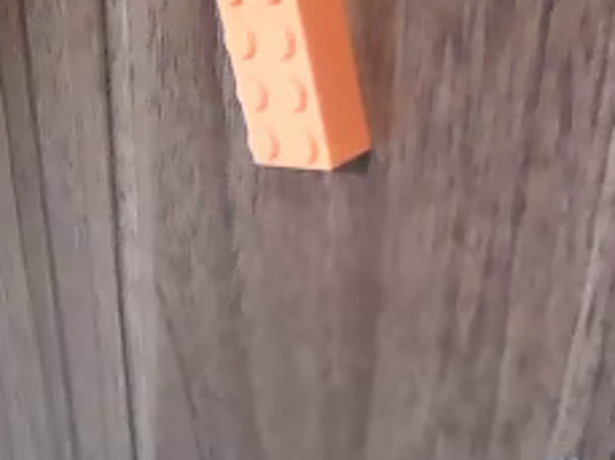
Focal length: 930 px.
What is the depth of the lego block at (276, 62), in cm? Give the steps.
True size ≈ 2.0 cm
Edges: (234, 70), (353, 49)
Size in pixels = √((353 − 234)² + (70 − 49)²) = 121 px
Distance from the camera = focal length × true size / size in pixels = 930 × 2.0 / 121 = 15.4 cm
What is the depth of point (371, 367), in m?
0.169
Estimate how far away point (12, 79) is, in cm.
21.3
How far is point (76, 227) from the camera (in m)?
0.216
